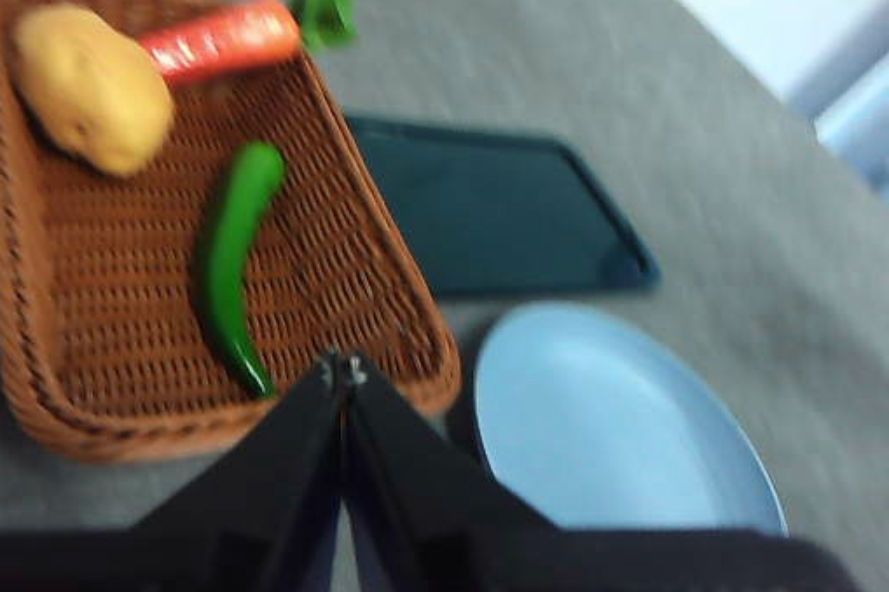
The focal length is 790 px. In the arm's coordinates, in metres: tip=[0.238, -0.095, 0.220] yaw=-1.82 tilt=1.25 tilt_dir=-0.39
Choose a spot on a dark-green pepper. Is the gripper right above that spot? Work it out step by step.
Dark-green pepper: pixel (229, 259)
Spot straight below the gripper: below the image
Error right in the image: about 0.013 m
Error up in the image: about 0.196 m
Image right, in the arm's axes = (cos(yaw), sin(yaw)) = (cos(-1.82), sin(-1.82)) = (-0.247, -0.969)
Image up, in the arm's axes = (-sin(yaw), cos(yaw)) = (0.969, -0.247)
Move = error right * image right + error up * image up = 0.013 * (-0.247, -0.969) + 0.196 * (0.969, -0.247) = (0.187, -0.061) m
New position = tip + move = (0.238, -0.095) + (0.187, -0.061) = (0.425, -0.156) m
Distance to move = sqrt(0.187^2 + (-0.061)^2) = 0.197 m
Lined up (within 0.02 m)? 0.197 >= 0.02, so no
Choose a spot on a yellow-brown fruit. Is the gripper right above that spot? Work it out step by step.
Yellow-brown fruit: pixel (89, 88)
Spot straight below the gripper: below the image
Error right in the image: about -0.074 m
Error up in the image: about 0.243 m
Image right, in the arm's axes = (cos(yaw), sin(yaw)) = (cos(-1.82), sin(-1.82)) = (-0.247, -0.969)
Image up, in the arm's axes = (-sin(yaw), cos(yaw)) = (0.969, -0.247)
Move = error right * image right + error up * image up = -0.074 * (-0.247, -0.969) + 0.243 * (0.969, -0.247) = (0.254, 0.012) m
New position = tip + move = (0.238, -0.095) + (0.254, 0.012) = (0.492, -0.083) m
Distance to move = sqrt(0.254^2 + 0.012^2) = 0.254 m
Lined up (within 0.02 m)? 0.254 >= 0.02, so no
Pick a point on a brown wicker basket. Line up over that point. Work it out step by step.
Brown wicker basket: pixel (70, 304)
Spot straight below the gripper: below the image
Error right in the image: about -0.051 m
Error up in the image: about 0.163 m
Image right, in the arm's axes = (cos(yaw), sin(yaw)) = (cos(-1.82), sin(-1.82)) = (-0.247, -0.969)
Image up, in the arm's axes = (-sin(yaw), cos(yaw)) = (0.969, -0.247)
Move = error right * image right + error up * image up = -0.051 * (-0.247, -0.969) + 0.163 * (0.969, -0.247) = (0.171, 0.009) m
New position = tip + move = (0.238, -0.095) + (0.171, 0.009) = (0.409, -0.086) m
Distance to move = sqrt(0.171^2 + 0.009^2) = 0.171 m
Lined up before the move (within 0.02 m)? 0.171 >= 0.02, so no
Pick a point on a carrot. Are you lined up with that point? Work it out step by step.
Carrot: pixel (222, 42)
Spot straight below the gripper: below the image
Error right in the image: about -0.019 m
Error up in the image: about 0.329 m
Image right, in the arm's axes = (cos(yaw), sin(yaw)) = (cos(-1.82), sin(-1.82)) = (-0.247, -0.969)
Image up, in the arm's axes = (-sin(yaw), cos(yaw)) = (0.969, -0.247)
Move = error right * image right + error up * image up = -0.019 * (-0.247, -0.969) + 0.329 * (0.969, -0.247) = (0.323, -0.063) m
New position = tip + move = (0.238, -0.095) + (0.323, -0.063) = (0.561, -0.158) m
Distance to move = sqrt(0.323^2 + (-0.063)^2) = 0.329 m
Lined up (within 0.02 m)? 0.329 >= 0.02, so no
